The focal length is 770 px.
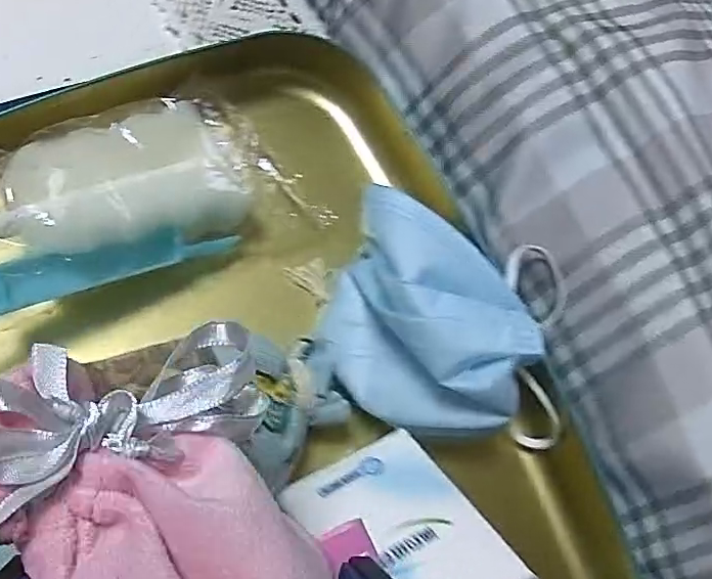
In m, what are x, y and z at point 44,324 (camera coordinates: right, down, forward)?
(-0.108, 0.011, 0.252)

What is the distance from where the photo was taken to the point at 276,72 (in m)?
0.308

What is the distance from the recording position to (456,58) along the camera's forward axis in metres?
0.302

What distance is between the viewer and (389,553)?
21.8 cm

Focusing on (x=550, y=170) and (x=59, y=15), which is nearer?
(x=550, y=170)

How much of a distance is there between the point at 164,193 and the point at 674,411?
195mm

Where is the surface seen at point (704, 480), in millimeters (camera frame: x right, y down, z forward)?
(127, 62, 248)

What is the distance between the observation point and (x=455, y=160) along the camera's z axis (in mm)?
309

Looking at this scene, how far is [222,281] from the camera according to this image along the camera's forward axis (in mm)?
279

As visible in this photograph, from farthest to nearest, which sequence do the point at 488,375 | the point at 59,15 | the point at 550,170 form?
the point at 59,15, the point at 550,170, the point at 488,375

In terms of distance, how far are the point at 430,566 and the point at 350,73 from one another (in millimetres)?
189

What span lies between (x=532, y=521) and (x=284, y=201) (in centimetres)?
15.7

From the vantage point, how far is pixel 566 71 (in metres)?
0.293

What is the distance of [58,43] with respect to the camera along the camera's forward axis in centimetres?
31.9

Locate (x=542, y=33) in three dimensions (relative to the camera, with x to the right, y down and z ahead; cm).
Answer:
(7.9, -10.5, 29.7)

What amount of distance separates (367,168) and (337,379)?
95 millimetres

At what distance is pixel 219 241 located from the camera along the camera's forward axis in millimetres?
272

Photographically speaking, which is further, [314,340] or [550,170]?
[550,170]

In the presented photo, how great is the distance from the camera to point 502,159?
0.298 metres

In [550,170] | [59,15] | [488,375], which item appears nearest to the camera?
[488,375]

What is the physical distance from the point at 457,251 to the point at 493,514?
0.100 m

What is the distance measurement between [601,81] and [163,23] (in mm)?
197
